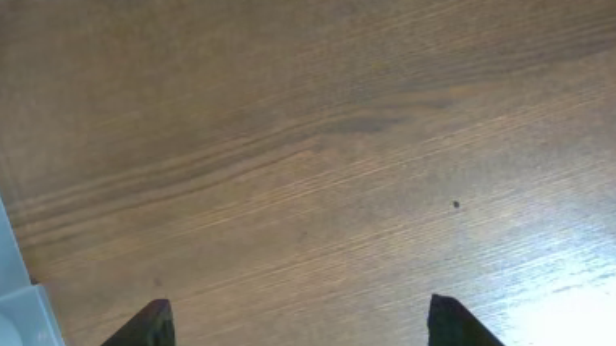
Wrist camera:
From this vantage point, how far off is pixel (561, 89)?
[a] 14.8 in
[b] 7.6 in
a
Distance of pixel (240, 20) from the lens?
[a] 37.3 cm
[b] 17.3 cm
a
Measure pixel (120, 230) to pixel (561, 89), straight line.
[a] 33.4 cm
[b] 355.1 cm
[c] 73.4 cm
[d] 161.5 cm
a
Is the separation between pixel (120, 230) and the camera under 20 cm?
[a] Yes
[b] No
b
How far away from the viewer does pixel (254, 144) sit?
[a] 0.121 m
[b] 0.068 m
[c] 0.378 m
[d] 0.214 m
c
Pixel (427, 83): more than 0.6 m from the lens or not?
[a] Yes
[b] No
b
